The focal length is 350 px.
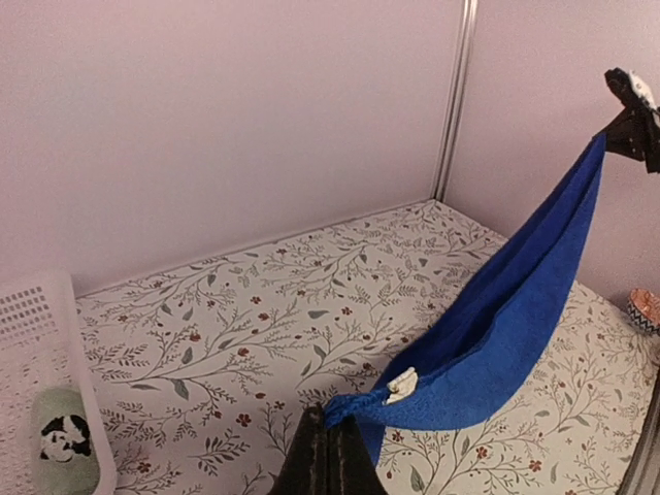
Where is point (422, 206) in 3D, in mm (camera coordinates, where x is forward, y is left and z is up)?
(892, -250, 93)

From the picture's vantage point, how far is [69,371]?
0.363 metres

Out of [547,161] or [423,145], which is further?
[423,145]

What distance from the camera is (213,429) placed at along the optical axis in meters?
0.342

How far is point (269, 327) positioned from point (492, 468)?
1.149 ft

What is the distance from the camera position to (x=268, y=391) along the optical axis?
0.397 m

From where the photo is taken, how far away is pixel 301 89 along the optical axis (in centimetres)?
59.5

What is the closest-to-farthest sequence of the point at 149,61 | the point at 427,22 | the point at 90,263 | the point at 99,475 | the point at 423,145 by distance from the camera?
the point at 99,475 → the point at 149,61 → the point at 90,263 → the point at 427,22 → the point at 423,145

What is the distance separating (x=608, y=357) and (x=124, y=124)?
34.36 inches

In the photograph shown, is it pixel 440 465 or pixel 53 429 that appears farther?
pixel 440 465

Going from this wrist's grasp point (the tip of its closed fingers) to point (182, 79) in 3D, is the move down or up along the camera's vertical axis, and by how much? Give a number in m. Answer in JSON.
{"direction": "up", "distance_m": 0.300}

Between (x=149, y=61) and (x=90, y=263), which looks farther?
(x=90, y=263)

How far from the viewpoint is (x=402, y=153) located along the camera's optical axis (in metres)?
0.829

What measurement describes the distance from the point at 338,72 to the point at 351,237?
0.334m

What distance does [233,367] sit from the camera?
422 millimetres

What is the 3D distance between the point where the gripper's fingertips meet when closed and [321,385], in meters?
0.342

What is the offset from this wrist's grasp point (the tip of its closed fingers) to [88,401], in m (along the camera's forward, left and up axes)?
(0.146, 0.211, -0.089)

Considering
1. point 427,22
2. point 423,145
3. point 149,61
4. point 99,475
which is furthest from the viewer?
point 423,145

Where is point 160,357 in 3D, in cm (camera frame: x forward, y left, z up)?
(41.8, 22.2, -15.3)

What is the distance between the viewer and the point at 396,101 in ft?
2.432

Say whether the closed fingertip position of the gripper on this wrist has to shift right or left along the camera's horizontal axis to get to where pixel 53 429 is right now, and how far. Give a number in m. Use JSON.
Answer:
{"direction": "left", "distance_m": 0.268}

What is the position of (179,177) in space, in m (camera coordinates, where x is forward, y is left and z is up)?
(0.540, 0.242, 0.107)

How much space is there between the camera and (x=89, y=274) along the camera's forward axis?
1.667 ft

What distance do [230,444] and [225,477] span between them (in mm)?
41

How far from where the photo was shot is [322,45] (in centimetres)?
57.2

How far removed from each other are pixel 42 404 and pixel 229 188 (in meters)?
0.456

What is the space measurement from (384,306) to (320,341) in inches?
5.13
